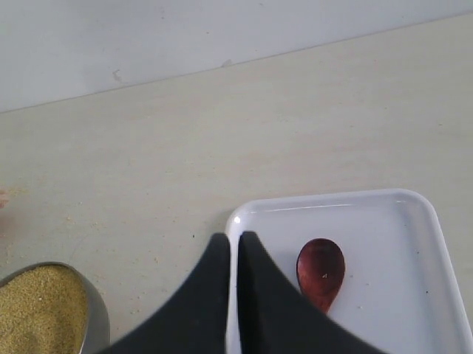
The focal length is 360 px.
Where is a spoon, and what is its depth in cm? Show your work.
Location: (319, 272)
Edges: (297, 261), (341, 283)
Span in pixels = √((341 - 297)² + (283 - 261)²) = 49 px
Physical span ≈ 4.0 cm
Distance = focal length × physical span / span in pixels = 360 × 4.0 / 49 = 29.4 cm
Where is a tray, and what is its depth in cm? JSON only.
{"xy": [384, 222], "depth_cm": 34.2}
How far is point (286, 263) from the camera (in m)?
0.342
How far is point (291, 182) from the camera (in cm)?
41.0
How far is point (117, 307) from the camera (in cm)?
36.5
